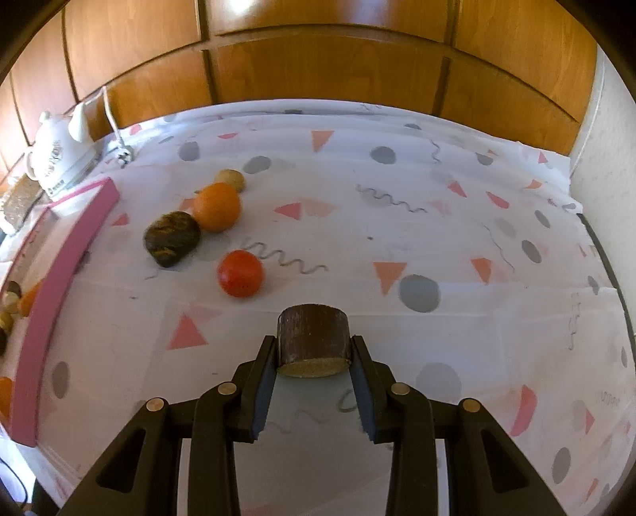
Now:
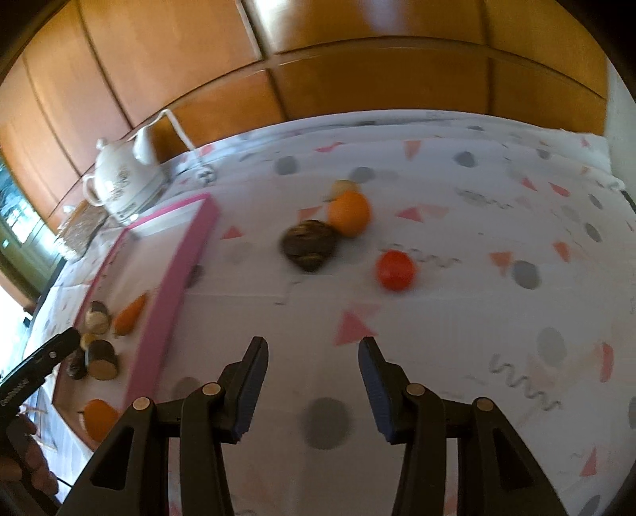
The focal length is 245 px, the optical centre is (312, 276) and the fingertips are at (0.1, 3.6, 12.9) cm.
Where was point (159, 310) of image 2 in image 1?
[44, 296]
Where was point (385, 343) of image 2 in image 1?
[213, 355]
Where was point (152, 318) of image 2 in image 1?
[38, 303]
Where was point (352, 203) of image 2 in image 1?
[212, 196]
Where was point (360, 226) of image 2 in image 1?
[225, 221]
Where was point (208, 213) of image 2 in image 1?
[106, 199]
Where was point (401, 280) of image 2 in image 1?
[244, 285]
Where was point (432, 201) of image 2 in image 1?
[321, 197]
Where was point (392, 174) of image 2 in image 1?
[288, 166]
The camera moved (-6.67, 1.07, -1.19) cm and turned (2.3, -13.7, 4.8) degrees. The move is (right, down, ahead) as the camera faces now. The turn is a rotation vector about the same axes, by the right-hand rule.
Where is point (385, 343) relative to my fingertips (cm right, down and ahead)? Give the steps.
Match in image 1: (213, 355)
Lens distortion: too large to triangulate
Depth ≈ 14.5 cm
Right of the camera ≈ 4.6 cm
Down from the camera ≈ 4.2 cm
From the fingertips = (right, down, depth) - fingertips = (4.6, 4.2, 14.5) - (0.1, 3.6, 12.9) = (4.5, 0.6, 1.6) cm
Between the fingers? maybe
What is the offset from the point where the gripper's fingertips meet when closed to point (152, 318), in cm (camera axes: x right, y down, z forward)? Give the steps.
Match in image 1: (38, 303)
Lens distortion: too large to triangulate
Depth ≈ 16.1 cm
Right of the camera ≈ -12.6 cm
Down from the camera ≈ 3.3 cm
From the fingertips = (right, down, depth) - fingertips = (-12.6, 3.3, 16.1) - (0.1, 3.6, 12.9) = (-12.7, -0.3, 3.2) cm
Between the fingers? no
